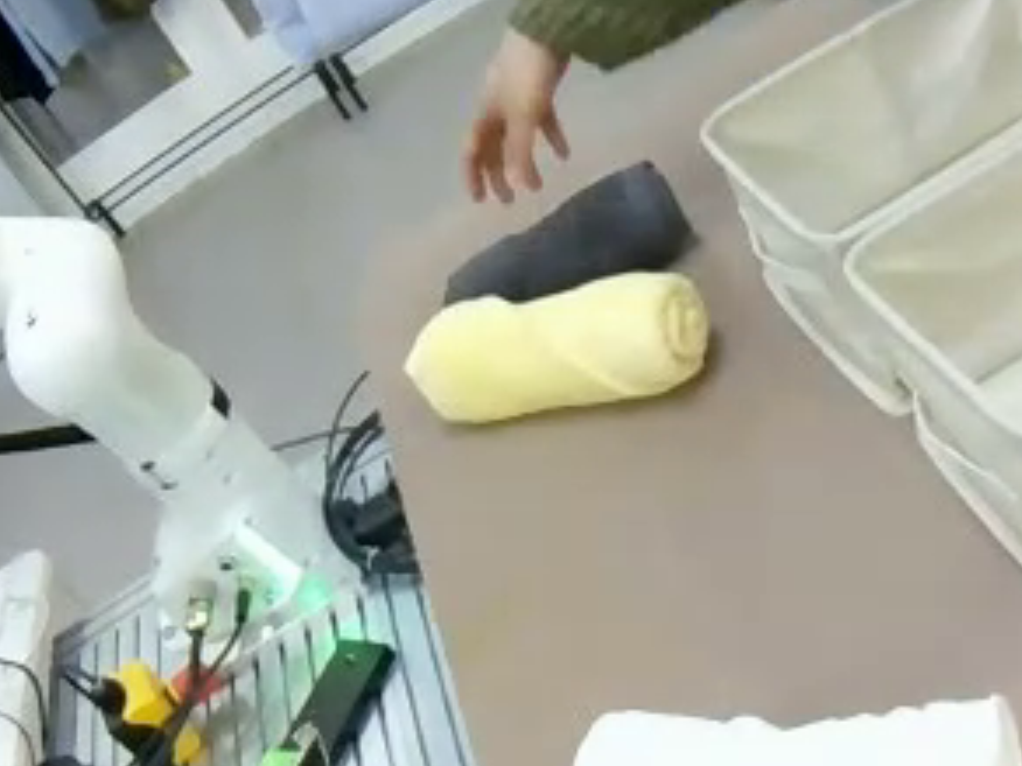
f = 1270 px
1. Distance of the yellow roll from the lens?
About 87.0 cm.
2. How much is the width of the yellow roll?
About 7.9 cm.
